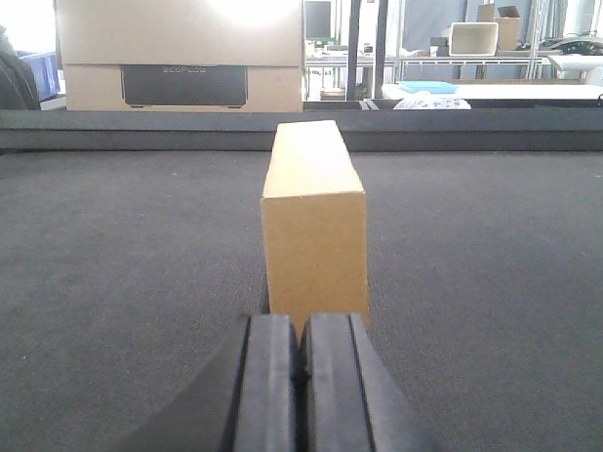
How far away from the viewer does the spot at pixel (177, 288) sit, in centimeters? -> approx. 46.0 cm
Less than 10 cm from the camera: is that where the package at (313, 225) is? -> no
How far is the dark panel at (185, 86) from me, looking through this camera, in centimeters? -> approx. 94.9 cm
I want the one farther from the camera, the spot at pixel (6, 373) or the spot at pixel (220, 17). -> the spot at pixel (220, 17)
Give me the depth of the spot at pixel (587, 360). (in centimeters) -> approx. 36.3 cm
